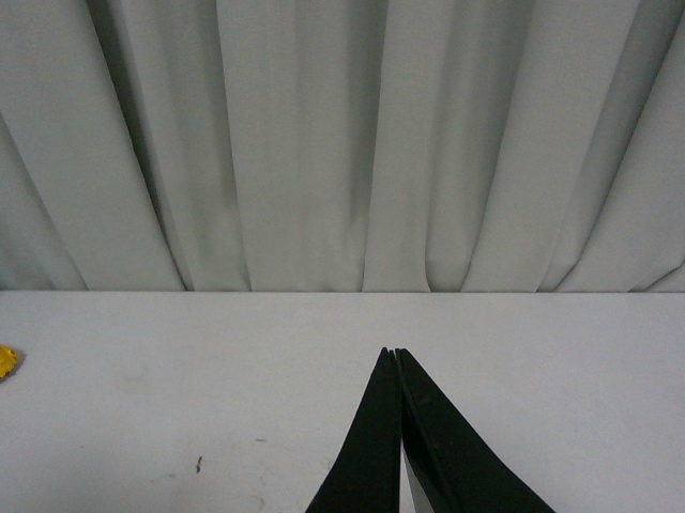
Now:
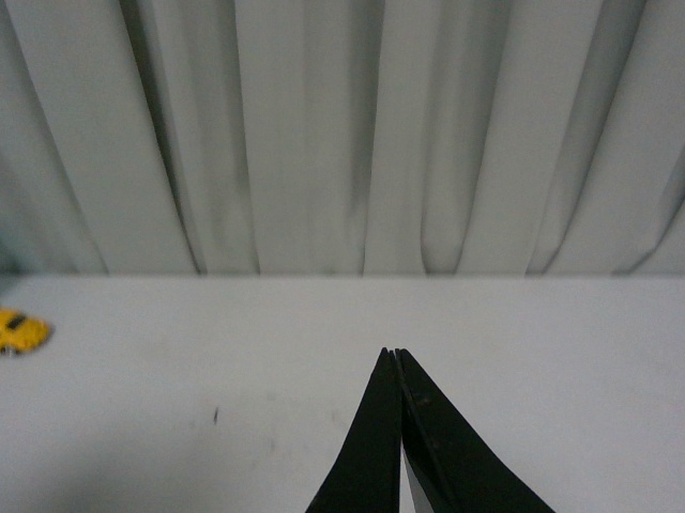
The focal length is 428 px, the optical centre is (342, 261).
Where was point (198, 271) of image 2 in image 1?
[185, 289]
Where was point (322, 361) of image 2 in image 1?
[318, 396]
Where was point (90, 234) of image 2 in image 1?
[64, 249]
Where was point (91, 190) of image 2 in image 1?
[62, 203]
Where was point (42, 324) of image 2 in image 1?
[10, 350]
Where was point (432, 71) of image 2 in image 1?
[442, 73]
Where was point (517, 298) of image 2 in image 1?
[529, 320]
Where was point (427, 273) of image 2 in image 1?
[431, 291]
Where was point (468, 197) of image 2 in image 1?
[478, 211]
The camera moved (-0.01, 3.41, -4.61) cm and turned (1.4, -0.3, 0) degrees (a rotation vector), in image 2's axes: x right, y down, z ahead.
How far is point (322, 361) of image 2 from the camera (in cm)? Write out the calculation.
In image 1: (318, 396)
Lens distortion: small
Corrected for the turn = (318, 396) rotated by (-1.4, 0.3, 0) degrees = (320, 408)
Parallax in y = 408 - 361 = 47 px
Pixels from centre = 408 - 261 = 147 px
Depth = (focal length · move down - pixels from centre · move ahead) / parallax = (428 · 3.41 - 147 · (-4.61)) / 47 = (1459.48 - (-677.67)) / 47 = 2137.15 / 47 = 45.5 cm
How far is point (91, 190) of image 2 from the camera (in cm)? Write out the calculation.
In image 1: (62, 203)
Lens distortion: small
Corrected for the turn = (62, 203) rotated by (-1.4, 0.3, 0) degrees = (66, 214)
Parallax in x = 66 - 91 = -25 px
Pixels from centre = 66 - 342 = -276 px
Depth = (focal length · move right - pixels from centre · move ahead) / parallax = (428 · (-0.01) - (-276) · (-4.61)) / (-25) = (-4.28 - 1272.36) / (-25) = -1276.64 / (-25) = 51.1 cm
